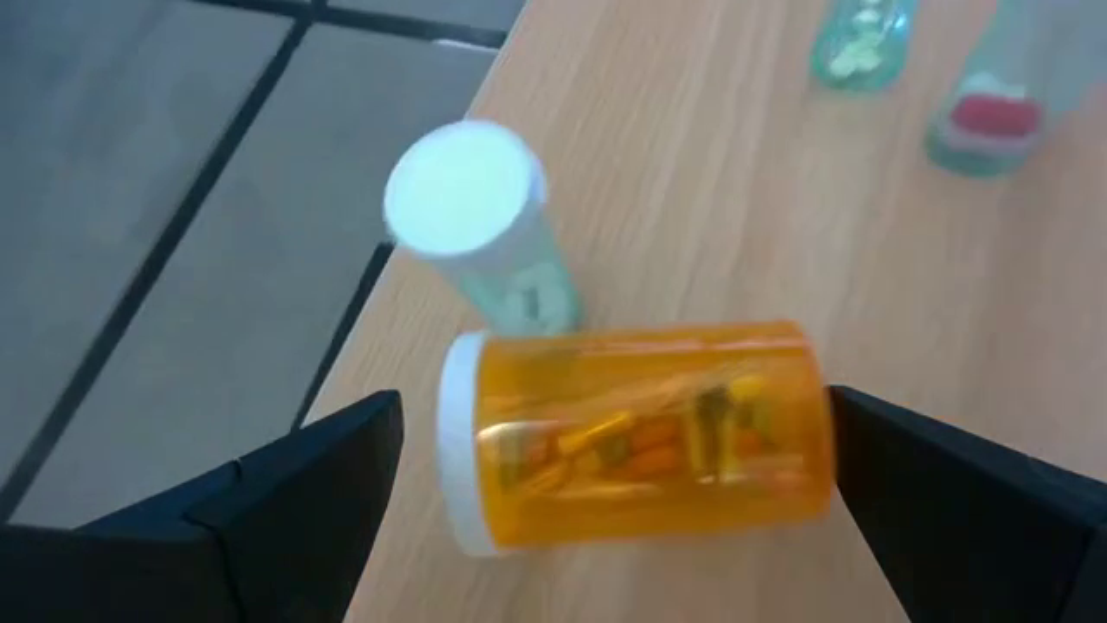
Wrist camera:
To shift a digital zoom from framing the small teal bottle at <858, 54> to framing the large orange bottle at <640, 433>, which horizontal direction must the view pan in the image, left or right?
left
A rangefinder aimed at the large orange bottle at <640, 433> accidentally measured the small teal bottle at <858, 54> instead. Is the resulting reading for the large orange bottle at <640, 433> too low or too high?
too high
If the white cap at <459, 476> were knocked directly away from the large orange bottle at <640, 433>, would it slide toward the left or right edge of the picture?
left
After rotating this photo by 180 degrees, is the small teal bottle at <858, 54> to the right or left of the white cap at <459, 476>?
left
